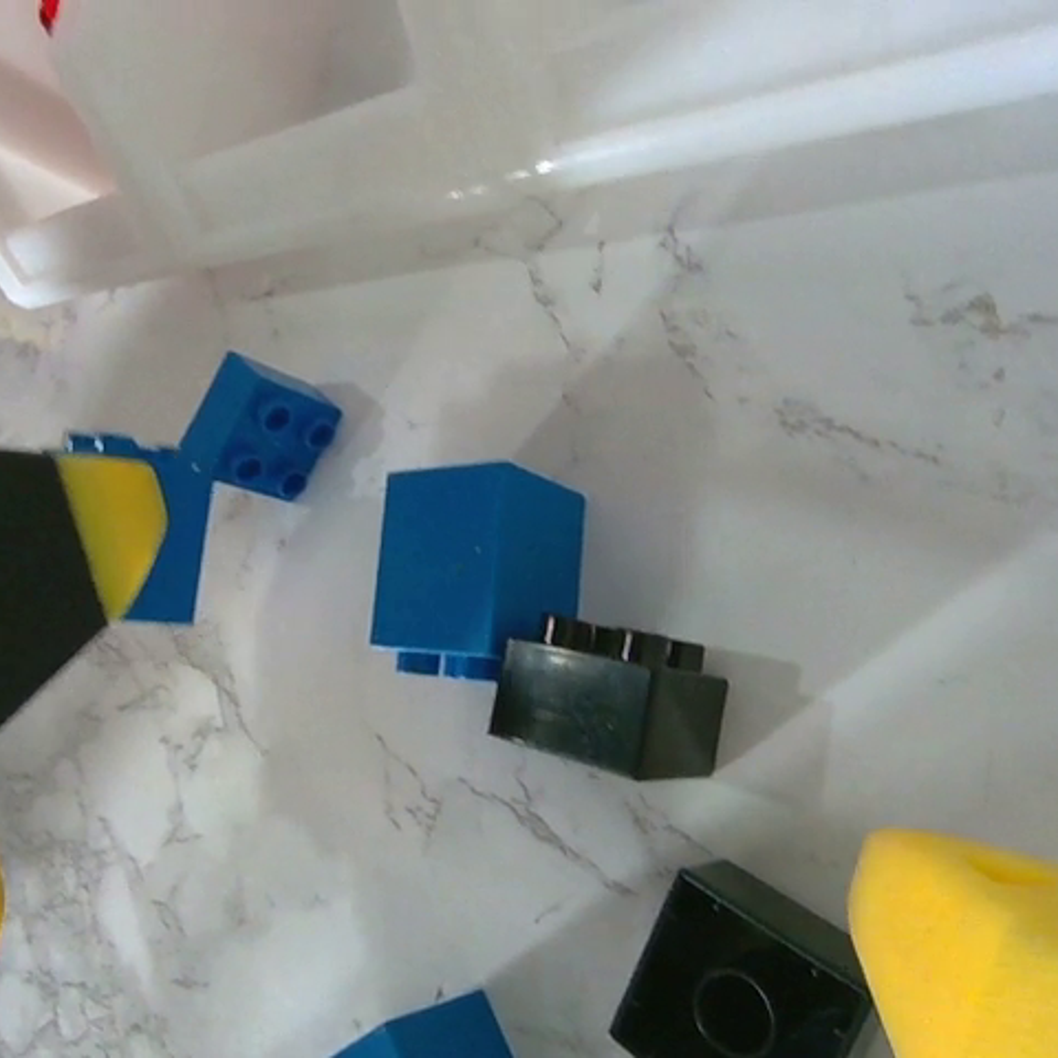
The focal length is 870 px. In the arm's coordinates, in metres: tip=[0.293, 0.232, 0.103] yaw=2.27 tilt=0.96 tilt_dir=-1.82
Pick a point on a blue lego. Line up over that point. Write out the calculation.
Blue lego: at (479, 563)
Going straight down, the gripper lands at: (731, 844)
Error right in the picture ≈ -0.034 m
Error up in the picture ≈ 0.052 m
Picture right, in the arm's axes = (cos(yaw), sin(yaw)) = (cos(2.27), sin(2.27)) = (-0.644, 0.765)
Picture up, in the arm's axes = (-sin(yaw), cos(yaw)) = (-0.765, -0.644)
Move = error right × picture right + error up × picture up = -0.034 × (-0.644, 0.765) + 0.052 × (-0.765, -0.644) = (-0.018, -0.059) m
Goal = tip + move = (0.293, 0.232) + (-0.018, -0.059) = (0.275, 0.173) m
Length of the move = √((-0.018)² + (-0.059)²) = 0.062 m
Lined up already (within 0.02 m)? 0.062 ≥ 0.02, so no
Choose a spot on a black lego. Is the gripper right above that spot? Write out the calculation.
Black lego: at (609, 697)
Going straight down, the gripper lands at: (731, 844)
Error right in the picture ≈ -0.007 m
Error up in the picture ≈ 0.024 m
Picture right, in the arm's axes = (cos(yaw), sin(yaw)) = (cos(2.27), sin(2.27)) = (-0.644, 0.765)
Picture up, in the arm's axes = (-sin(yaw), cos(yaw)) = (-0.765, -0.644)
Move = error right × picture right + error up × picture up = -0.007 × (-0.644, 0.765) + 0.024 × (-0.765, -0.644) = (-0.014, -0.021) m
Goal = tip + move = (0.293, 0.232) + (-0.014, -0.021) = (0.279, 0.211) m
Length of the move = √((-0.014)² + (-0.021)²) = 0.025 m
Lined up (within 0.02 m)? 0.025 ≥ 0.02, so no
